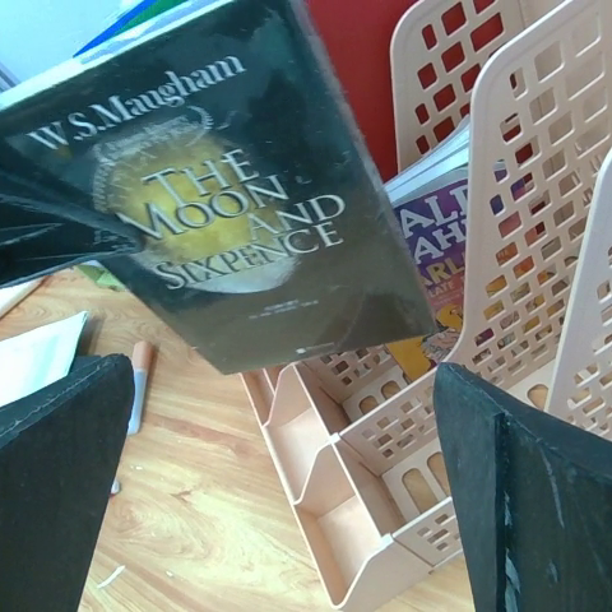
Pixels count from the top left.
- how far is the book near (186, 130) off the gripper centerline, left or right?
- 4.0 centimetres to the left
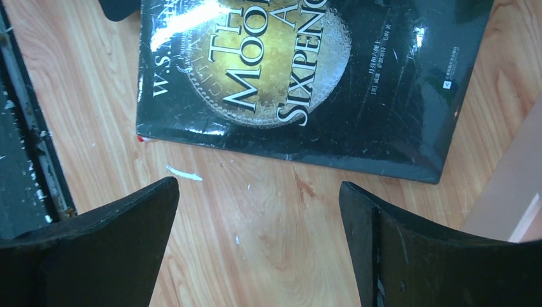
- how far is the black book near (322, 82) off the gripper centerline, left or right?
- 4.1 centimetres to the right
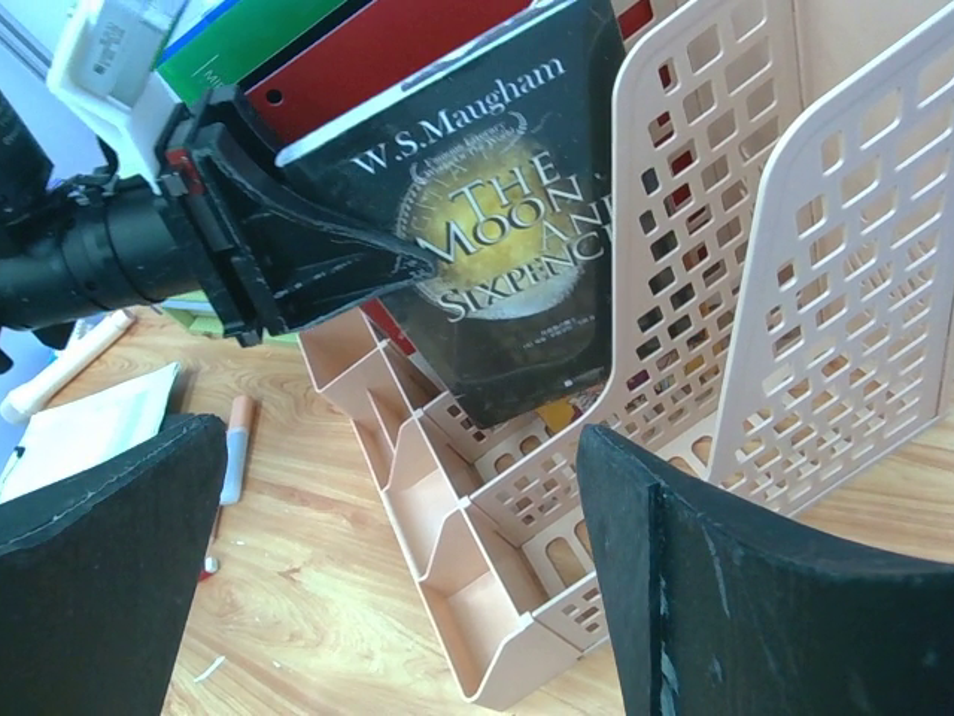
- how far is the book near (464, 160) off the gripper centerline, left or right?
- 2.3 centimetres to the right
